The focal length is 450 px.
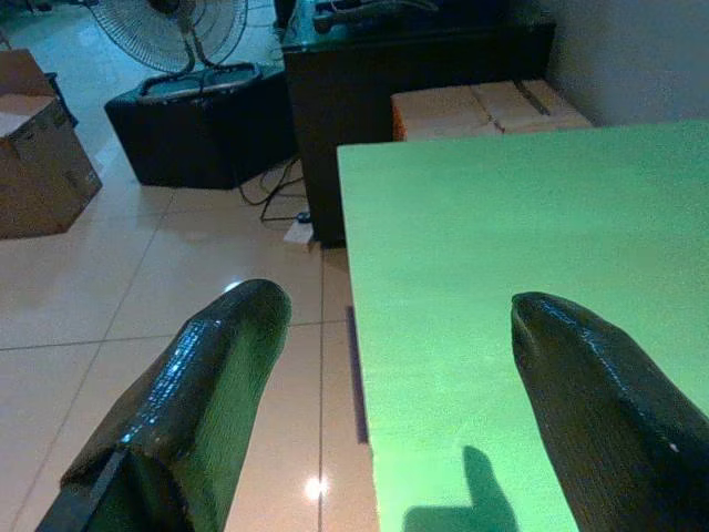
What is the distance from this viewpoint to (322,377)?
91.6cm

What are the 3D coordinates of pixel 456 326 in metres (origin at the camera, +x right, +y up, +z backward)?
(0.071, -0.042, -0.318)

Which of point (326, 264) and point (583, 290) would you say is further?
point (326, 264)

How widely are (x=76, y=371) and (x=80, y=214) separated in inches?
23.73

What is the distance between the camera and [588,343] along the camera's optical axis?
0.07m

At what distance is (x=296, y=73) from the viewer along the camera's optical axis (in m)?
0.86

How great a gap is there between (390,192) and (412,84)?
531mm

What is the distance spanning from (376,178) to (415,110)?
0.43 metres

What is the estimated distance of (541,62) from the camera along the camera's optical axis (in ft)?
2.90

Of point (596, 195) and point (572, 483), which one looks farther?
point (596, 195)

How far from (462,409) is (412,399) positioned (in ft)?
0.10

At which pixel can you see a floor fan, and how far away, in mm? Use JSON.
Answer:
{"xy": [167, 27], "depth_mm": 1183}

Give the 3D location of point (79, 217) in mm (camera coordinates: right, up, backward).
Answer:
(-835, 148, -1340)

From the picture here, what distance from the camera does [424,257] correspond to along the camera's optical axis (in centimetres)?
37.4

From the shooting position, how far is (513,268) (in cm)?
36.1

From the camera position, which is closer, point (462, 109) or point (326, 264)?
point (462, 109)

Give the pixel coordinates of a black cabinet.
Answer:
(421,57)

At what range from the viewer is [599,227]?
39.7 centimetres

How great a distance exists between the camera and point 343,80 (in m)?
0.87
